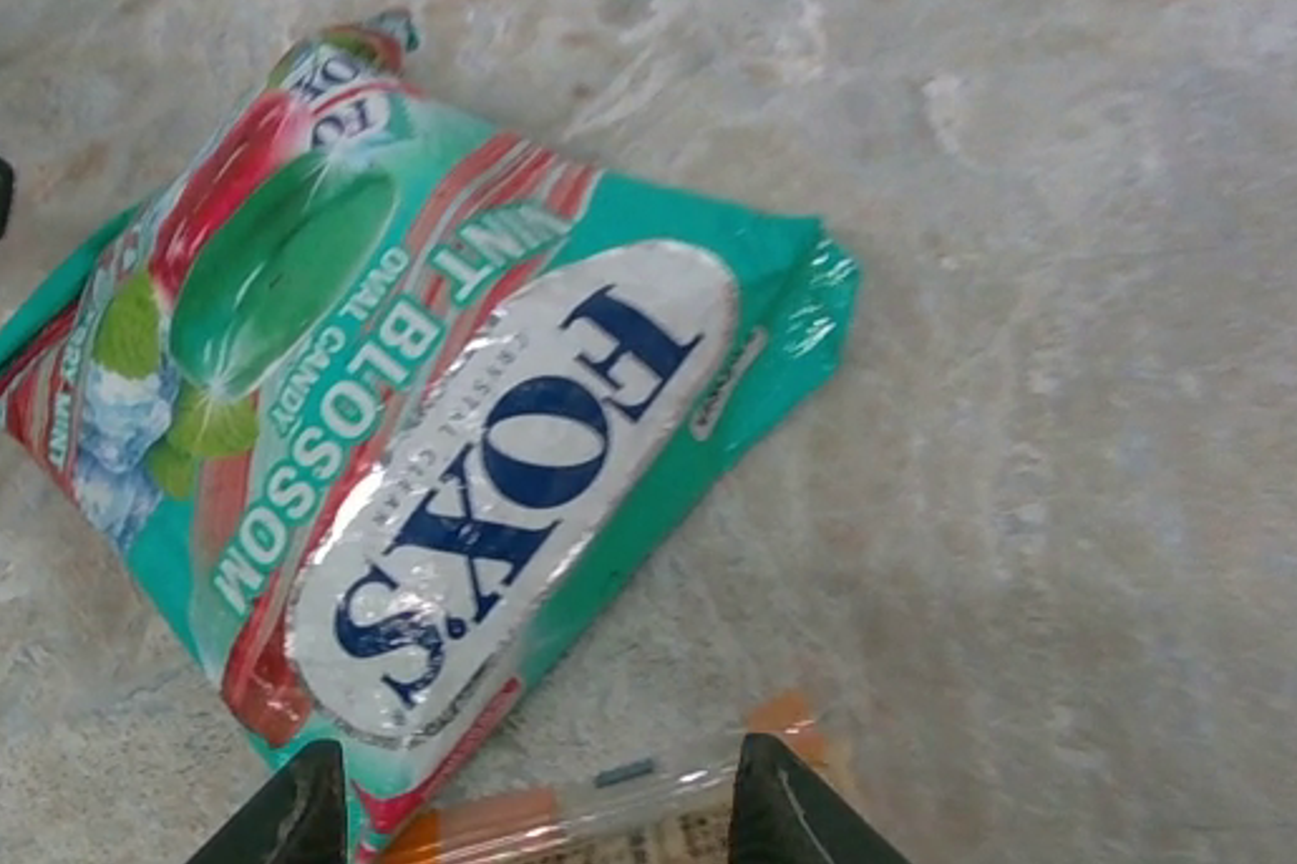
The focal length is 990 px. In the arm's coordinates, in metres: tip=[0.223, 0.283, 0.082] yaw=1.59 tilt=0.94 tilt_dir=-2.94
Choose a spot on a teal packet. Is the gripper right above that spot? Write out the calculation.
Teal packet: at (396, 379)
Where the gripper would land: (639, 839)
Error right in the picture ≈ -0.031 m
Error up in the picture ≈ 0.068 m
Picture right, in the arm's axes = (cos(yaw), sin(yaw)) = (cos(1.59), sin(1.59)) = (-0.019, 1.000)
Picture up, in the arm's axes = (-sin(yaw), cos(yaw)) = (-1.000, -0.019)
Move = error right × picture right + error up × picture up = -0.031 × (-0.019, 1.000) + 0.068 × (-1.000, -0.019) = (-0.067, -0.032) m
Goal = tip + move = (0.223, 0.283) + (-0.067, -0.032) = (0.156, 0.251) m
Distance to move = √((-0.067)² + (-0.032)²) = 0.074 m
Lined up (within 0.02 m)? 0.074 ≥ 0.02, so no
